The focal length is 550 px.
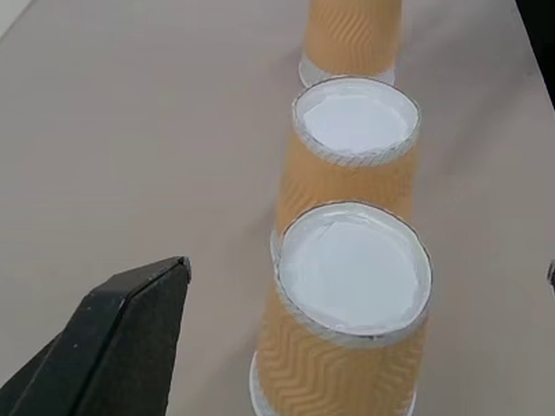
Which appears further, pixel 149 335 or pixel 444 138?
pixel 444 138

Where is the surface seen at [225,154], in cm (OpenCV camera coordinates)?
(-3.0, -3.1, 32.8)

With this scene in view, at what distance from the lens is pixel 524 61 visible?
1.348 feet

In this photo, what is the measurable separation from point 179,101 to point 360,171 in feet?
0.609

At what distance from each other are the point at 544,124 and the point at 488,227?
0.114 meters

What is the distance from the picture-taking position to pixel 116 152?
12.93 inches

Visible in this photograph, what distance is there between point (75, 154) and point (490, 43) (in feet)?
1.052

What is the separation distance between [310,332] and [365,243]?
0.036 metres

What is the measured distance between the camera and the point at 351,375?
168 millimetres

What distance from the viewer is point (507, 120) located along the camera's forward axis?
14.12 inches

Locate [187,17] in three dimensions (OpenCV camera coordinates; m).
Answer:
(-0.068, -0.147, 0.434)

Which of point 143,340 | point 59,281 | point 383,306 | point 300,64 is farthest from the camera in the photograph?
point 300,64

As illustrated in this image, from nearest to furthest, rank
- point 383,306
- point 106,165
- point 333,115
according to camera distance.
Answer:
point 383,306
point 333,115
point 106,165

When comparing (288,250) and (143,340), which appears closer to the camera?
(143,340)

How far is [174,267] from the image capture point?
9.7 cm

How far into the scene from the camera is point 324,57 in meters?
0.353

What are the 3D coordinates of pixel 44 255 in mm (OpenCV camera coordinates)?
(-114, 24, 276)

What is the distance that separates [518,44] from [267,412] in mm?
361

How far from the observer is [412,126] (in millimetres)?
220

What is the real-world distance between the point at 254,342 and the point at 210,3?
1.002ft

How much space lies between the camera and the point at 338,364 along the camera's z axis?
0.541ft

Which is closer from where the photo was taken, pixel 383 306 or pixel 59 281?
pixel 383 306

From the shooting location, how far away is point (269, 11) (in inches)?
17.34
